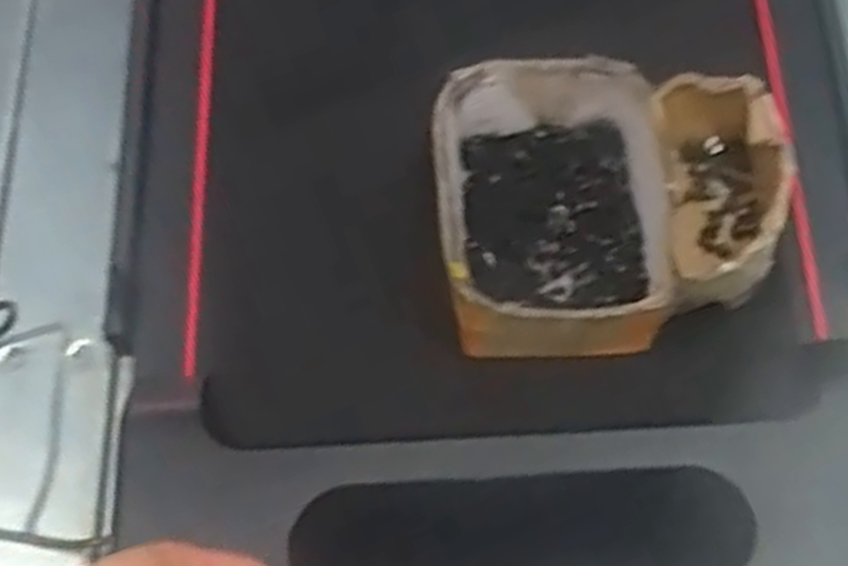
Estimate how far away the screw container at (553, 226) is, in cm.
66.8
